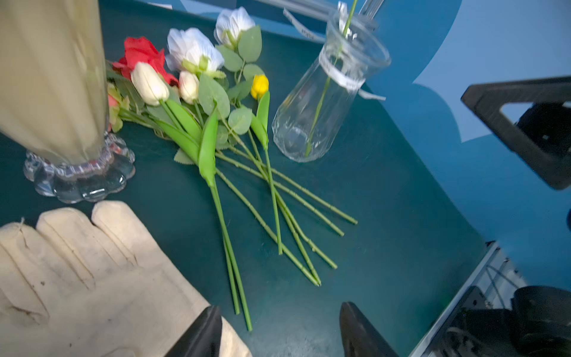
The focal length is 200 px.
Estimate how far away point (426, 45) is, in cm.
52.0
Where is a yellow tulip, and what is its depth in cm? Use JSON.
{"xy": [260, 84], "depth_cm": 36.4}
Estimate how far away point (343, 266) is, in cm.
30.1
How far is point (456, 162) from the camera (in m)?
0.508
